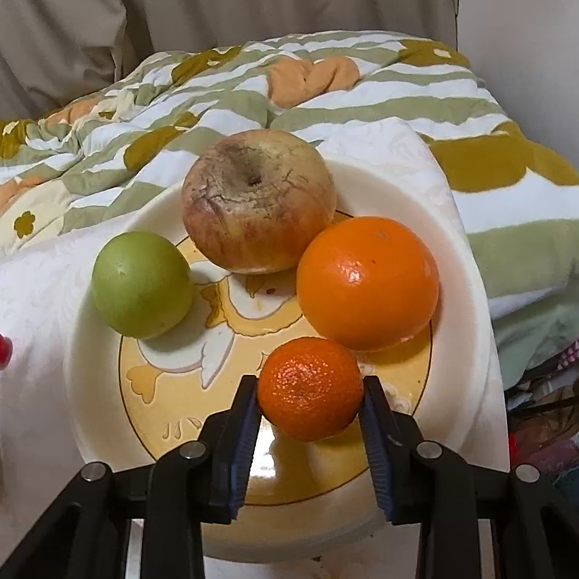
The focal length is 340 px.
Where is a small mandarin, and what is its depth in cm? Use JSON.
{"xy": [310, 389], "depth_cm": 10.2}
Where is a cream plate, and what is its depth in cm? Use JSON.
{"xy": [466, 279], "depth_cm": 12.8}
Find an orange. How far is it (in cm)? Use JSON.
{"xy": [367, 282], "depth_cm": 12.0}
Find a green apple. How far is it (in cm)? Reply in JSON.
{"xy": [140, 285], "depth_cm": 13.2}
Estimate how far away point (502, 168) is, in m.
0.32
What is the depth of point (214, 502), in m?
0.06
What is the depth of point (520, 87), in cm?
59.4
